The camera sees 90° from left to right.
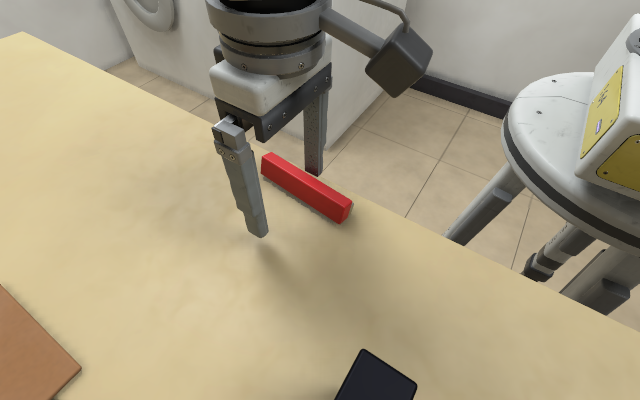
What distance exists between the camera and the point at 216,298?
0.890 feet

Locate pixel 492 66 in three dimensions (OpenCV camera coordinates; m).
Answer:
(0.888, -0.688, 1.653)

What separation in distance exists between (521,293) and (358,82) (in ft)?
4.59

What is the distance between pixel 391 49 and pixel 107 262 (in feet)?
0.96

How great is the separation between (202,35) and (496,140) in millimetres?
1527

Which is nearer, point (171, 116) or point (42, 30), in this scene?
point (171, 116)

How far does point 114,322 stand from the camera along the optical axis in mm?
257

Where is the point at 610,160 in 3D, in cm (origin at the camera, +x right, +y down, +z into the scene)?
(27.8, -3.8, 30.8)

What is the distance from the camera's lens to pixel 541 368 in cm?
24.2

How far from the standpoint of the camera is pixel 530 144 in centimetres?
40.9

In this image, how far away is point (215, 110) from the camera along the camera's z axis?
1.75 metres

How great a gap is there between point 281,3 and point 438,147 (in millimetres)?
1566

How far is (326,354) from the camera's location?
0.24 m

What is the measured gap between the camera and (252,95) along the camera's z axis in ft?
0.59

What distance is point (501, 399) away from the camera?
0.23m

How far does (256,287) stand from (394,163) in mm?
1326

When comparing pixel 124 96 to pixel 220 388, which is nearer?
pixel 220 388

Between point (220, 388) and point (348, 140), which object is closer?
point (220, 388)

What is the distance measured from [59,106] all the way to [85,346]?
0.35m

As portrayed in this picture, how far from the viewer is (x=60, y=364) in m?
0.23

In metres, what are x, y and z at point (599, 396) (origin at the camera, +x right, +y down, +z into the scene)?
(0.201, 0.142, 0.231)

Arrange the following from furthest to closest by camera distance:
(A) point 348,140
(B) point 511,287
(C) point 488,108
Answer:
(C) point 488,108 → (A) point 348,140 → (B) point 511,287

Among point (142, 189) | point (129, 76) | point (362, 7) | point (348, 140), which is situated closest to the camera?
point (142, 189)
